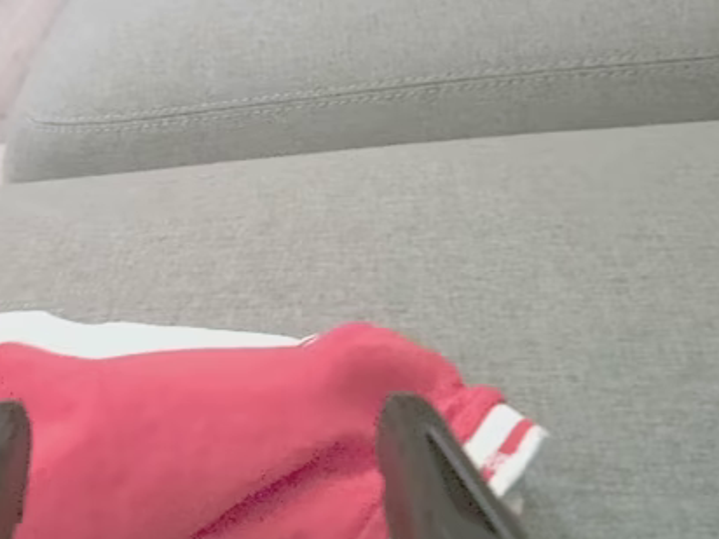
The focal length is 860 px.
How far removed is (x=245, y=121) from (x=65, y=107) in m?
0.124

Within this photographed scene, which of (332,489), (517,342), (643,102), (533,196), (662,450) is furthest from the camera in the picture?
(643,102)

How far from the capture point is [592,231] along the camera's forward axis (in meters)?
0.328

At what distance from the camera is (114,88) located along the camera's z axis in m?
0.555

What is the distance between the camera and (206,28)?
57.7 cm

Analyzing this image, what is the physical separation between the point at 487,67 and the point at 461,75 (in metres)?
0.015

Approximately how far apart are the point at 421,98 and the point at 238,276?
258 millimetres

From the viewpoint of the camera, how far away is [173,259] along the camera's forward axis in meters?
0.327

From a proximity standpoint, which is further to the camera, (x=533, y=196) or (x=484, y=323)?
(x=533, y=196)

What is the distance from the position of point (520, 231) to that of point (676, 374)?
8.6 centimetres

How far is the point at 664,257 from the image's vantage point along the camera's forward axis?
0.311 m

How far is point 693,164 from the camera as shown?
37.0 centimetres

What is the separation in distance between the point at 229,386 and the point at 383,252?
0.142 meters

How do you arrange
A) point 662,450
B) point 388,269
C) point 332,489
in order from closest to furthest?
point 332,489
point 662,450
point 388,269

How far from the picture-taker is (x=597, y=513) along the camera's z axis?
0.734ft

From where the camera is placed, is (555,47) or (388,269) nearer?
(388,269)

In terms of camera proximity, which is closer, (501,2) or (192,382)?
(192,382)

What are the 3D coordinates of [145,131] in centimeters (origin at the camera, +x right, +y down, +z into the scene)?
(-13.6, -8.8, 54.2)

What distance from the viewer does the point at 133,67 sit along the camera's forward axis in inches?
22.18

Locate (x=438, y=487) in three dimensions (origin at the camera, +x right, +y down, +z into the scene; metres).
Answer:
(0.008, 0.023, 0.093)

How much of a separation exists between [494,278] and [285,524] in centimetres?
14.8

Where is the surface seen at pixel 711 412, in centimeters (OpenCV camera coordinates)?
(9.4, 4.0, 25.1)

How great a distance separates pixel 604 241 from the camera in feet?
1.054
